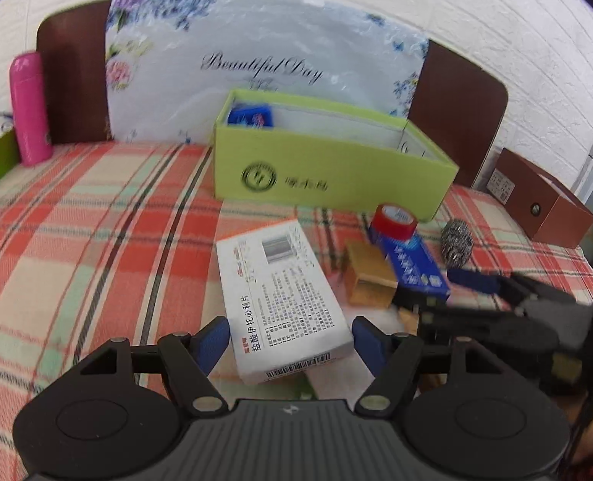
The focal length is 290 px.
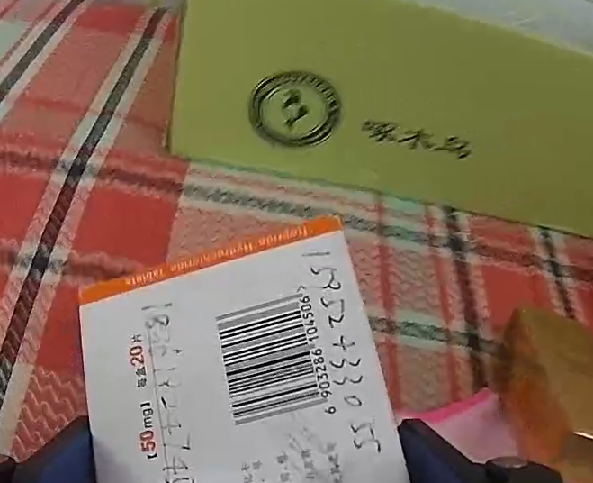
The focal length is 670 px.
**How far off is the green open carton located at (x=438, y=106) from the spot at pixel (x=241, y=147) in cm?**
It comes to 7.9 centimeters.

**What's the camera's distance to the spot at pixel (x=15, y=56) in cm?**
29.7 centimeters from the camera.

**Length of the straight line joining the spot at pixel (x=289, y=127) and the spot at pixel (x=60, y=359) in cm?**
The distance is about 12.5 centimeters.

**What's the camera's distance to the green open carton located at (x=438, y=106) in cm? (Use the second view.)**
Maybe 25.1 centimeters.

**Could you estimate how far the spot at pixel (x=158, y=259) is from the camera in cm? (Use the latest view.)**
Depth: 22.6 centimeters.

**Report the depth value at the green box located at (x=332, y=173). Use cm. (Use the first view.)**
About 29.0 centimeters.

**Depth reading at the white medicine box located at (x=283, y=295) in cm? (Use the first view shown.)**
Depth: 14.2 centimeters.

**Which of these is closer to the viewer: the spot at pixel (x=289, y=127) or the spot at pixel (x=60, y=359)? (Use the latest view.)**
Closer: the spot at pixel (x=60, y=359)

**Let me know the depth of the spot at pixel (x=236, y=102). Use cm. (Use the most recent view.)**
25.0 centimeters.

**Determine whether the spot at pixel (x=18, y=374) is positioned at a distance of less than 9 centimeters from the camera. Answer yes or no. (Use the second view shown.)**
No.

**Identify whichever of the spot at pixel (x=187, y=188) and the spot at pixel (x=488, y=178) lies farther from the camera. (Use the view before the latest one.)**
Looks like the spot at pixel (x=488, y=178).

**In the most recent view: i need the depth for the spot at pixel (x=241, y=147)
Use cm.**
Depth: 26.3 centimeters.

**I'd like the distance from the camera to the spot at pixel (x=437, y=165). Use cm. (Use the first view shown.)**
It's about 28.8 centimeters away.

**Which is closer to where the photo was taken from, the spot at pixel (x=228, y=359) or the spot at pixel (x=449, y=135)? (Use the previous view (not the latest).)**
The spot at pixel (x=228, y=359) is closer to the camera.

